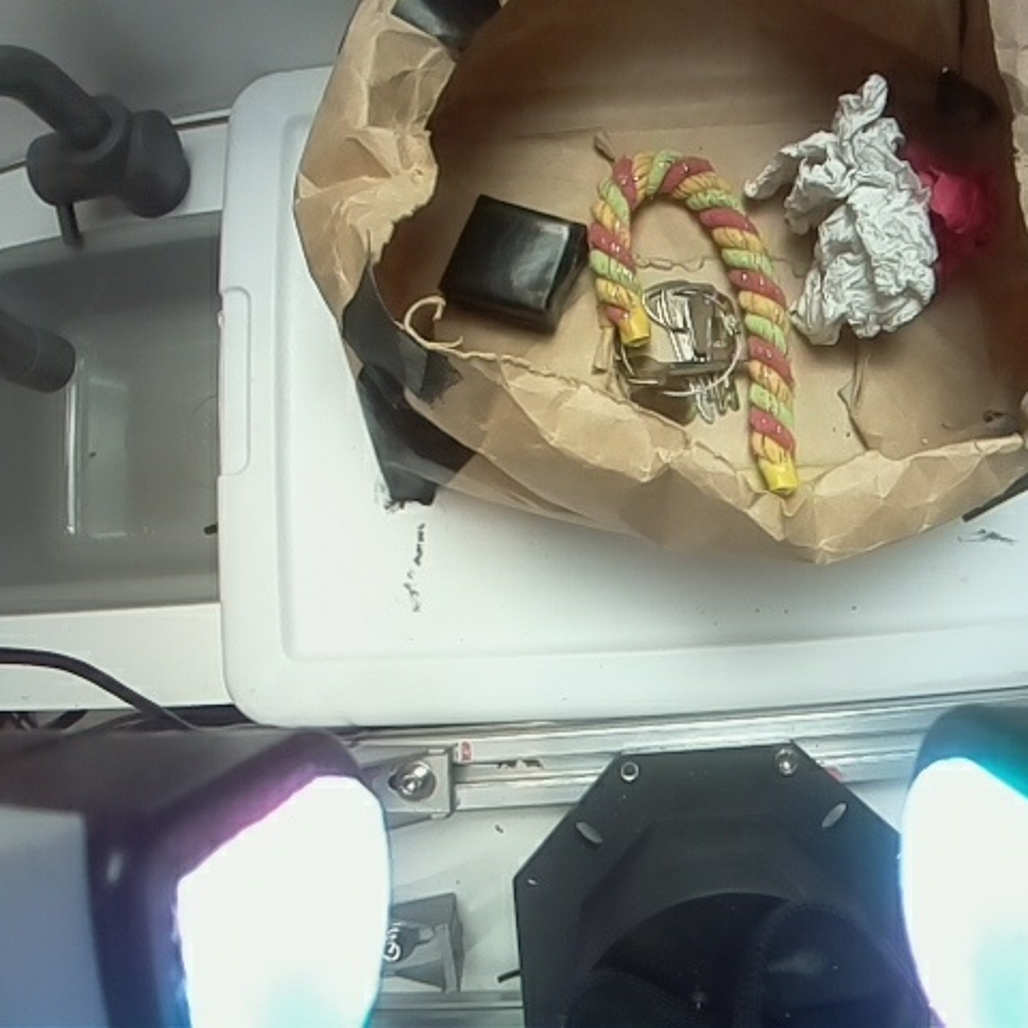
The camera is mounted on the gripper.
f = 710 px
The white board is at a depth of 28.7 cm.
The black box sits 27.7 cm from the camera.
From the image, the width of the black box is estimated at 4.9 cm.
